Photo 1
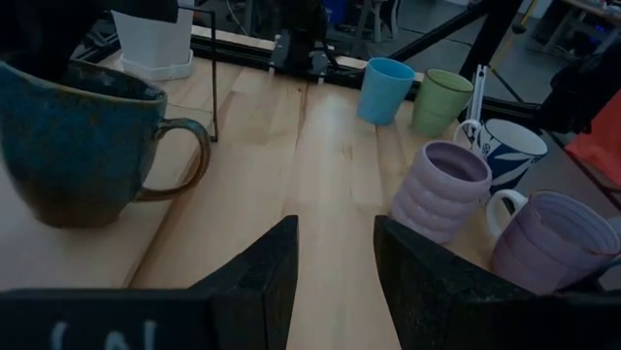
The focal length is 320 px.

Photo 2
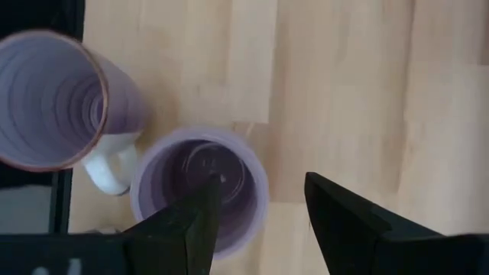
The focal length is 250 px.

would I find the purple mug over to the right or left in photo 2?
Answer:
left
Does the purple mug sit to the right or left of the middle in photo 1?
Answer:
right
